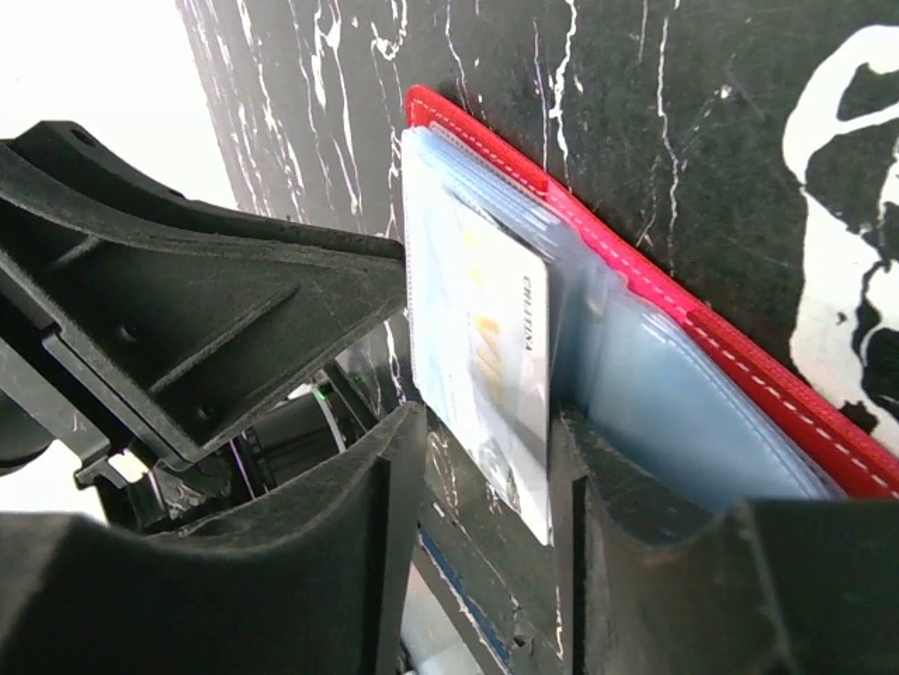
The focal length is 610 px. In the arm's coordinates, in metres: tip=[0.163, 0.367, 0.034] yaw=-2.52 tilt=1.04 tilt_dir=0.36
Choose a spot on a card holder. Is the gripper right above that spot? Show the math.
Card holder: at (849, 457)
Spot straight below the gripper: (504, 407)
Error right in the image ≈ 0.071 m
Error up in the image ≈ 0.039 m (measured parallel to the ground, though from here the point appears below the landing spot)
Image right, in the arm's axes = (cos(yaw), sin(yaw)) = (cos(-2.52), sin(-2.52)) = (-0.813, -0.582)
Image up, in the arm's axes = (-sin(yaw), cos(yaw)) = (0.582, -0.813)
Move = error right × image right + error up × image up = 0.071 × (-0.813, -0.582) + 0.039 × (0.582, -0.813) = (-0.035, -0.073) m
Target = tip + move = (0.163, 0.367) + (-0.035, -0.073) = (0.128, 0.294) m
Length of the move = √((-0.035)² + (-0.073)²) = 0.081 m
Lined up (within 0.02 m)? 0.081 ≥ 0.02, so no
